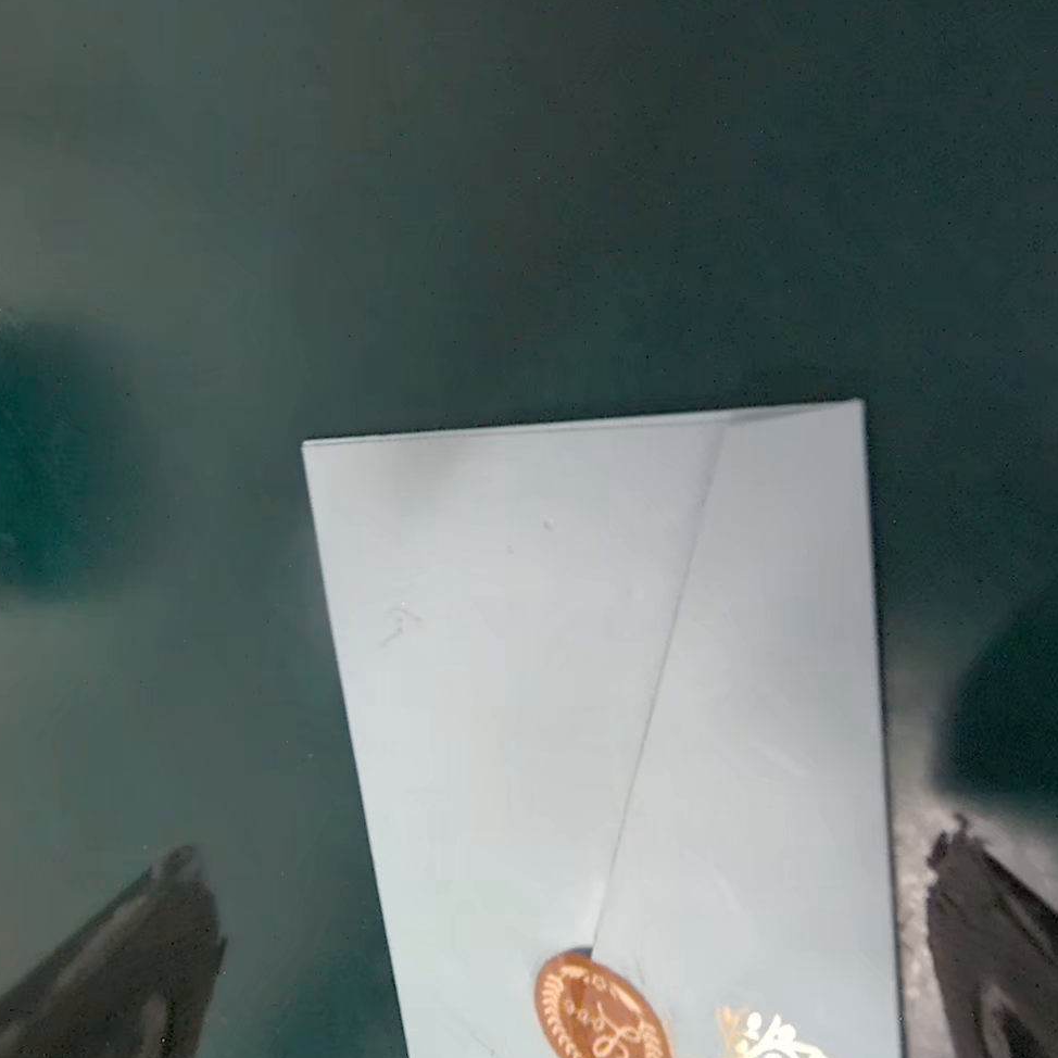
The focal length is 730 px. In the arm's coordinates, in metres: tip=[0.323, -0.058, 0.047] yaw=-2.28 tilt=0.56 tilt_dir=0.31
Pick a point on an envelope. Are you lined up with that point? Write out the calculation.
Envelope: pixel (601, 590)
Spot straight below the gripper: (660, 756)
Gap right in the image ≈ -0.011 m
Gap up in the image ≈ 0.027 m
Image right, in the arm's axes = (cos(yaw), sin(yaw)) = (cos(-2.28), sin(-2.28)) = (-0.651, -0.759)
Image up, in the arm's axes = (-sin(yaw), cos(yaw)) = (0.759, -0.651)
Move = gap right × image right + gap up × image up = -0.011 × (-0.651, -0.759) + 0.027 × (0.759, -0.651) = (0.028, -0.009) m
Target = tip + move = (0.323, -0.058) + (0.028, -0.009) = (0.351, -0.067) m
Distance to move = √(0.028² + (-0.009)²) = 0.029 m
Lined up (within 0.02 m)? 0.029 ≥ 0.02, so no
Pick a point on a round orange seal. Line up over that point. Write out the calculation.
Round orange seal: pixel (601, 1024)
Spot straight below the gripper: (660, 756)
Gap right in the image ≈ -0.011 m
Gap up in the image ≈ -0.057 m
Image right, in the arm's axes = (cos(yaw), sin(yaw)) = (cos(-2.28), sin(-2.28)) = (-0.651, -0.759)
Image up, in the arm's axes = (-sin(yaw), cos(yaw)) = (0.759, -0.651)
Move = gap right × image right + gap up × image up = -0.011 × (-0.651, -0.759) + (-0.057) × (0.759, -0.651) = (-0.036, 0.045) m
Target = tip + move = (0.323, -0.058) + (-0.036, 0.045) = (0.287, -0.013) m
Distance to move = √((-0.036)² + 0.045²) = 0.058 m
Lined up before the move (within 0.02 m)? 0.058 ≥ 0.02, so no
